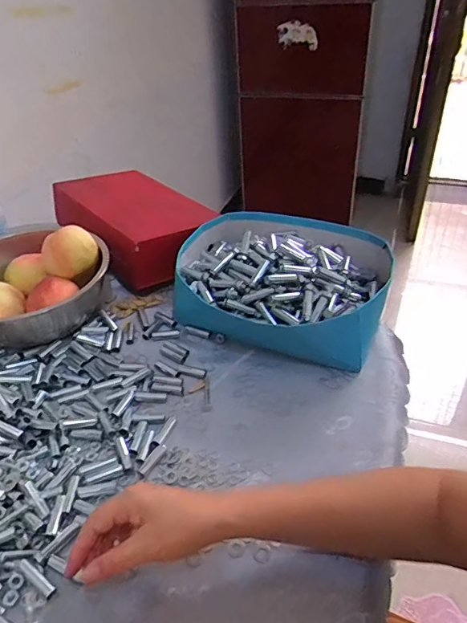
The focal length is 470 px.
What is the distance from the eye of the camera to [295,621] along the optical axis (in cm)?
39.6

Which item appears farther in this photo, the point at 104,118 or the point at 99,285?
the point at 104,118

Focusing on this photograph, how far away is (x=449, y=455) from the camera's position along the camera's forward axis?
1405mm

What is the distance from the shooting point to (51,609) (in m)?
0.412

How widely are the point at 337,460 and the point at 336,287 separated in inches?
8.71

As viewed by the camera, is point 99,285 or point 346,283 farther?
point 99,285

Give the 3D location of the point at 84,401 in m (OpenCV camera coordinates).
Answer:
(-0.186, 0.112, 0.589)

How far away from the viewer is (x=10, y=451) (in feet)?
1.708

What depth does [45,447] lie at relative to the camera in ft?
1.753

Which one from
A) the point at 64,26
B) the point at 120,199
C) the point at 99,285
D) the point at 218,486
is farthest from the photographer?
the point at 64,26

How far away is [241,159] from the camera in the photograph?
245.7cm

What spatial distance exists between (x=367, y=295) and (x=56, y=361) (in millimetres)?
437

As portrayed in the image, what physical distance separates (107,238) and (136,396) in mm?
272

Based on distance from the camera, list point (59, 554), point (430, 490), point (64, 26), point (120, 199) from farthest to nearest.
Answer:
point (64, 26) > point (120, 199) > point (59, 554) > point (430, 490)

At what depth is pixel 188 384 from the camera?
606 mm

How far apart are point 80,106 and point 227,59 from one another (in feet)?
3.309

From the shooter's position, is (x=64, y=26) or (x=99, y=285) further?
(x=64, y=26)

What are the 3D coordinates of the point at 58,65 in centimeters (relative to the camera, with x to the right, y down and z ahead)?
(-45.2, -63.8, 122.0)

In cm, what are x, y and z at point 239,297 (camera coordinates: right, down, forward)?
(0.8, -1.8, 61.9)

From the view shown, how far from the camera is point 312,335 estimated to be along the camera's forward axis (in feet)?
1.902

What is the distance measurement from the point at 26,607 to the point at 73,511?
0.284 feet

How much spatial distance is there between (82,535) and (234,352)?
12.69 inches

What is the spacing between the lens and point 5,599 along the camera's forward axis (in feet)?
1.374
